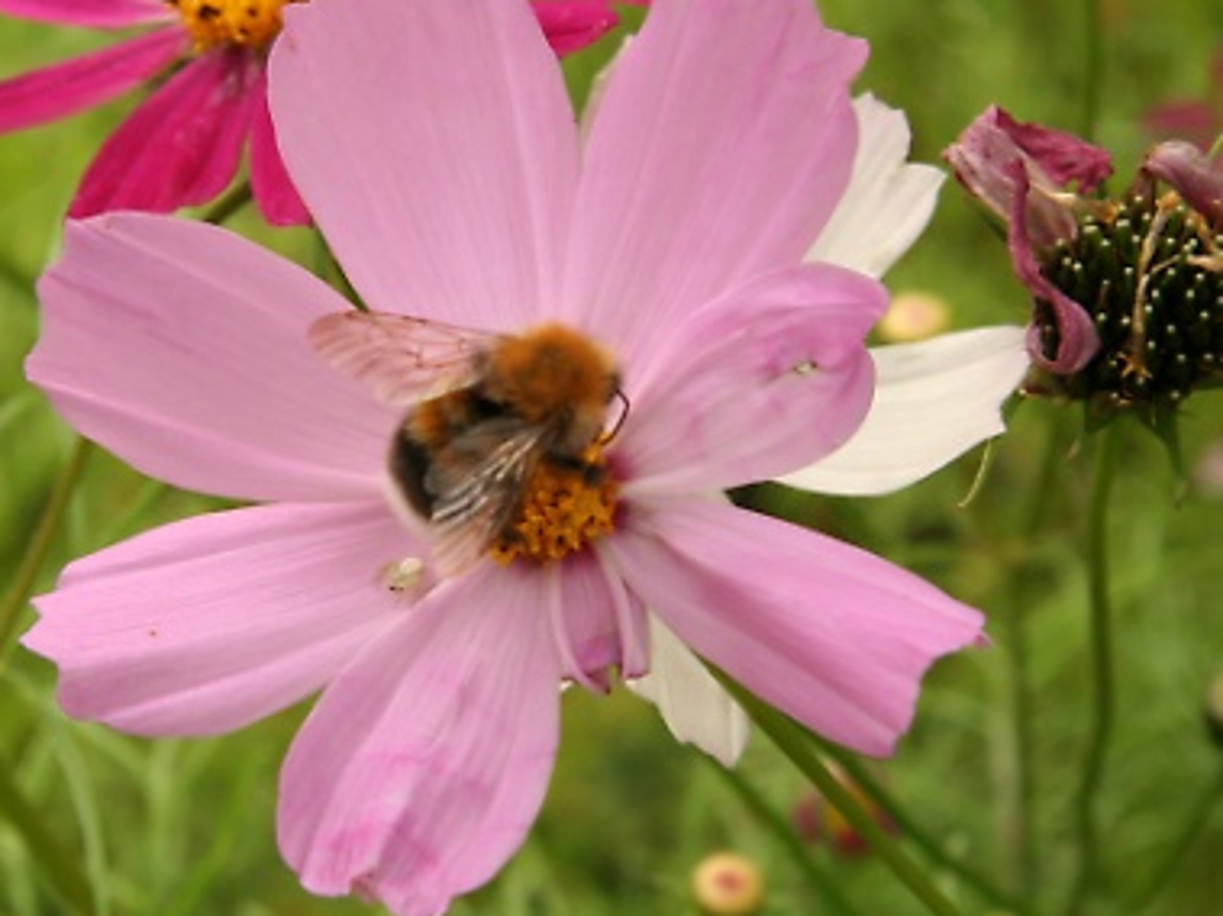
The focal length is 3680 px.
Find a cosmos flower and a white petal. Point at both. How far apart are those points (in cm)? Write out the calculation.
Cosmos flower: pixel (492, 417), depth ≈ 27.0 cm
White petal: pixel (924, 411), depth ≈ 27.1 cm
Difference in the image plane ≈ 3.2 cm
Depth difference = 27.1 - 27.0 = 0.1 cm
Total distance = √(difference in the image plane² + depth difference²) = √(3.2² + 0.1²) = 3.2 cm
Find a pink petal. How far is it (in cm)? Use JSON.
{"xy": [708, 153], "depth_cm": 26.4}
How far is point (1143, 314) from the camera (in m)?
0.275
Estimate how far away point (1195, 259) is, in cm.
27.7
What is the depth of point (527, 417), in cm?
27.0
